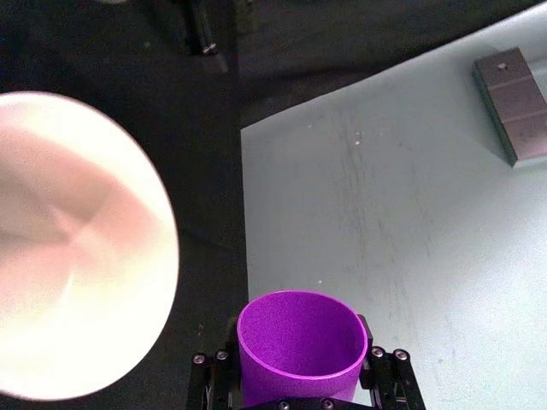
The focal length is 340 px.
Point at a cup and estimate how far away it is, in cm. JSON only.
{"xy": [299, 346], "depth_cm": 16.0}
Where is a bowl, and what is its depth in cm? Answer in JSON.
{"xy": [78, 248], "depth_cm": 21.8}
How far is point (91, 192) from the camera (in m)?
0.211
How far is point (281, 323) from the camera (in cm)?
15.9
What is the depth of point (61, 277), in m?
0.207
